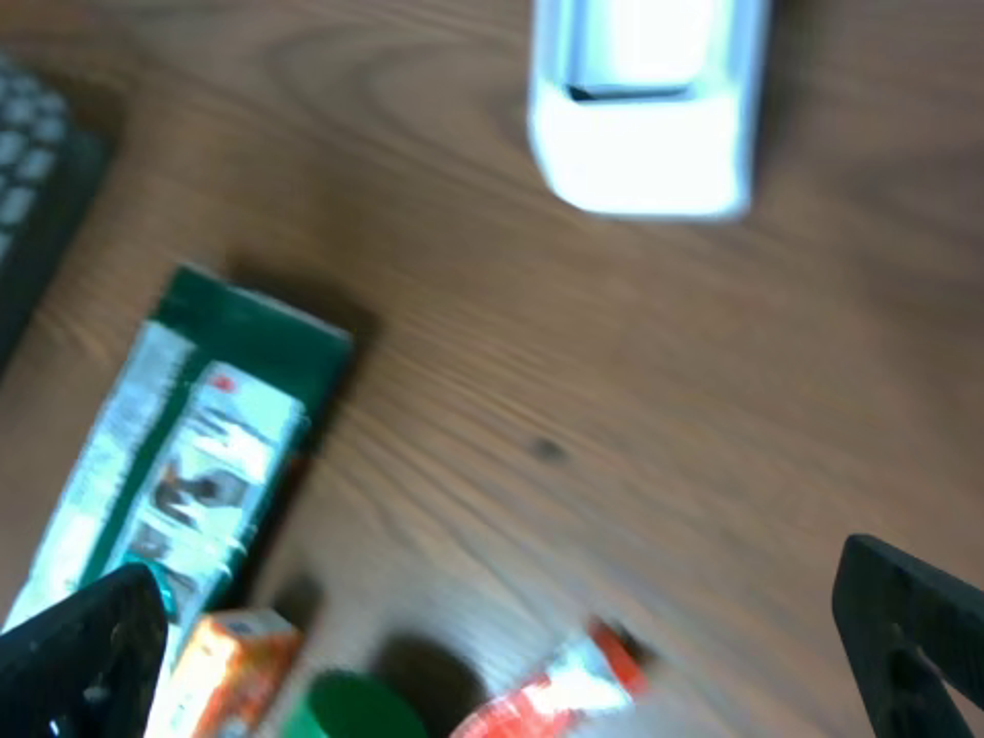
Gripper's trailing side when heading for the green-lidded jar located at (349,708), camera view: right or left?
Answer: right
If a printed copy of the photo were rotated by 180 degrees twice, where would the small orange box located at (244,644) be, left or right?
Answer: left
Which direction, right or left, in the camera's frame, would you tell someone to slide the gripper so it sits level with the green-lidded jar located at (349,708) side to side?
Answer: left
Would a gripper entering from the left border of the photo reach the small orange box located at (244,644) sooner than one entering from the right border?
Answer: yes
